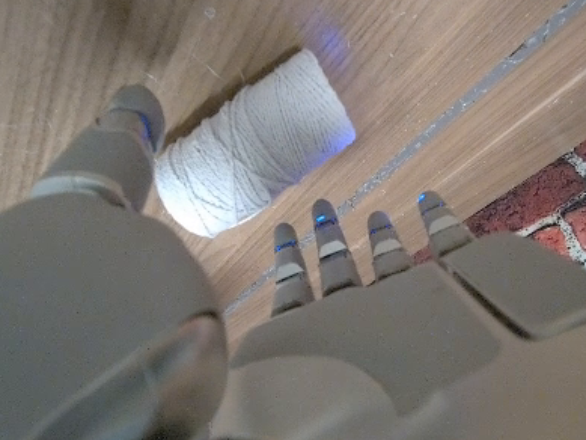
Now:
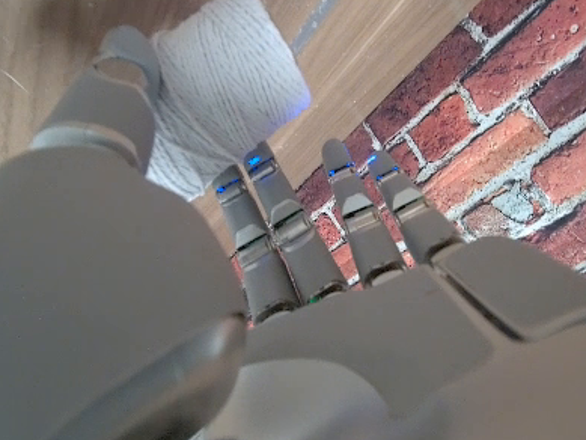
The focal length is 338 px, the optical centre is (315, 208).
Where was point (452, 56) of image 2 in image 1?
[552, 187]
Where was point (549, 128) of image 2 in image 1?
out of view
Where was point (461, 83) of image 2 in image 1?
[562, 216]
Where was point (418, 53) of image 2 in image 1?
[513, 179]
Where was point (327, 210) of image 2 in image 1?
hidden
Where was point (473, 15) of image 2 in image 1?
[579, 151]
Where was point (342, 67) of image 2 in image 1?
[435, 183]
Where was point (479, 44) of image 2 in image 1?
out of view
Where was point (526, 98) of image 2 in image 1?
out of view
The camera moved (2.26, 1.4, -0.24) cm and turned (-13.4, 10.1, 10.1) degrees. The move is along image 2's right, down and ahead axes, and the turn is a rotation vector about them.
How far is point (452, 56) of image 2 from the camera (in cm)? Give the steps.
Match in image 1: (552, 187)
Lens distortion: small, but non-square pixels can throw off triangulation
Depth ≈ 47.1 cm
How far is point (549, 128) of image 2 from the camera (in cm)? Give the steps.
Match in image 1: out of view, so can't triangulate
Depth ≈ 43.0 cm
